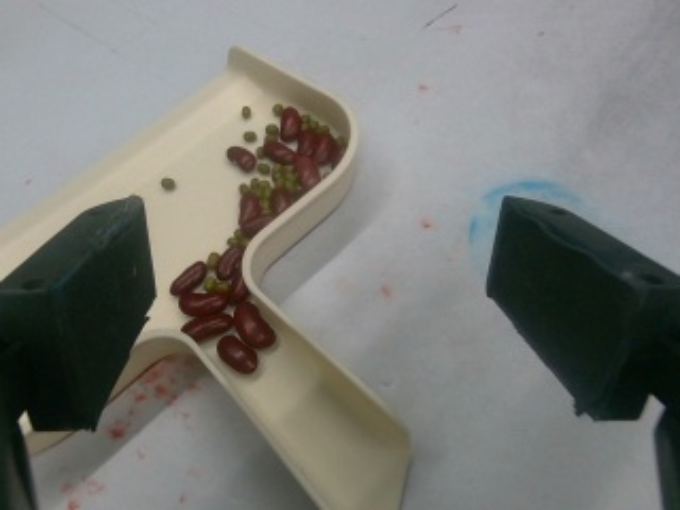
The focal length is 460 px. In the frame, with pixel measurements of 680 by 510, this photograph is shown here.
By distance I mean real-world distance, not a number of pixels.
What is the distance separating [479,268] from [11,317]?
127mm

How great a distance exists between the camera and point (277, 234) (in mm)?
148

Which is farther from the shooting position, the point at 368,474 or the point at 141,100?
the point at 141,100

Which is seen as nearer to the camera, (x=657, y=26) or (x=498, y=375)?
(x=498, y=375)

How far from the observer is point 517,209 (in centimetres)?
9.6

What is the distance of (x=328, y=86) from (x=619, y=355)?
16.9cm

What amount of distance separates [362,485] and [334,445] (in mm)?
12

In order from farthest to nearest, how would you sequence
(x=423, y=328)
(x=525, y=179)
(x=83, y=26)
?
(x=83, y=26) → (x=525, y=179) → (x=423, y=328)

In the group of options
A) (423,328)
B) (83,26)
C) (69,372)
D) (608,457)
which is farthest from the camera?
(83,26)

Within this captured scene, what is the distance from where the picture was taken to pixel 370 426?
0.128m

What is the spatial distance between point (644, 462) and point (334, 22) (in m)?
0.219

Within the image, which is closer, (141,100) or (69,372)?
(69,372)

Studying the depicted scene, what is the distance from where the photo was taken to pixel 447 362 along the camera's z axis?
135 mm

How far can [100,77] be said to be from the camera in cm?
23.4

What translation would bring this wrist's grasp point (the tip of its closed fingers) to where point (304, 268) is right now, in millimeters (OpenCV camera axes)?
(-7, 9, 49)

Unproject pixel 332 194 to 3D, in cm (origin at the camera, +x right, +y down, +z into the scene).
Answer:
(-0.3, -2.1, 15.9)

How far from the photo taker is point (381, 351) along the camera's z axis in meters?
0.139

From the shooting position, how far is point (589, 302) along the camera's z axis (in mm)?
79

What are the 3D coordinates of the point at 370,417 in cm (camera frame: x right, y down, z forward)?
(0.8, 4.5, 12.8)

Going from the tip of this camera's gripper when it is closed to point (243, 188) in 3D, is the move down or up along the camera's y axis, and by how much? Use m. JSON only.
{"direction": "up", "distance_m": 0.021}

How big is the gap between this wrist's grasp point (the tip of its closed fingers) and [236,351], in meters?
0.053

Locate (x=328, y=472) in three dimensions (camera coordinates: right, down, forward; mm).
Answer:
(-3, 58, 122)

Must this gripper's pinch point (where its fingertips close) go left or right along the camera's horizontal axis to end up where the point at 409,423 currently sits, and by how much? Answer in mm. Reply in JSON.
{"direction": "right", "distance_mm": 24}

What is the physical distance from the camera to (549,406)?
4.99 inches

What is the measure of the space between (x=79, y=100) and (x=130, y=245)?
0.183 metres

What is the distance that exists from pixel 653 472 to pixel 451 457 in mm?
46

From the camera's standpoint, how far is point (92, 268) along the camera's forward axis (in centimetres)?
7.3
